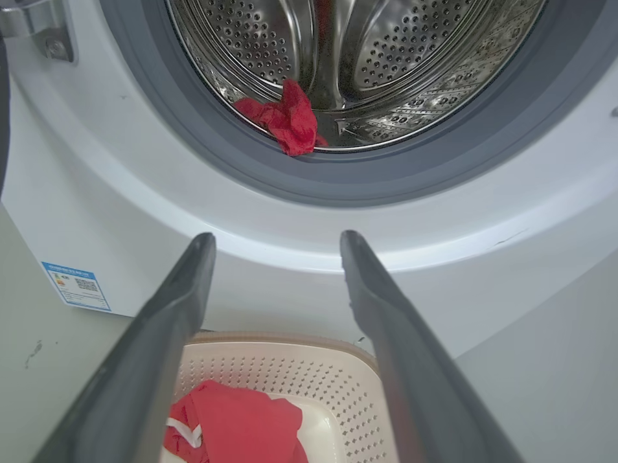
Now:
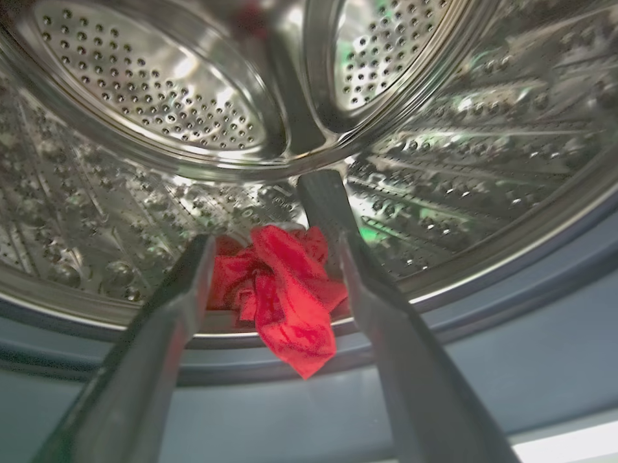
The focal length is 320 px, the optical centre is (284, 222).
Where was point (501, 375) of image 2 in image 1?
[396, 166]
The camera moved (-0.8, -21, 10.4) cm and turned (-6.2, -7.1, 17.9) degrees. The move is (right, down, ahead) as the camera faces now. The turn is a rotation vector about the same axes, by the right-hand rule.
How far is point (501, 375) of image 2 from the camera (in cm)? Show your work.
Match in image 1: (396, 166)
Lens distortion: small
With the camera's turn undone = (396, 166) rotated by (6.2, 7.1, -17.9) degrees = (416, 85)
Shift in y = 85 − 375 = -290 px
Pixels from centre = 85 − 222 = -137 px
Depth = (focal length × move down − pixels from centre × move ahead) / shift = (320 × (-21) − (-137) × 10.4) / (-290) = (-6720 − (-1424.8)) / (-290) = -5295.2 / (-290) = 18.3 cm
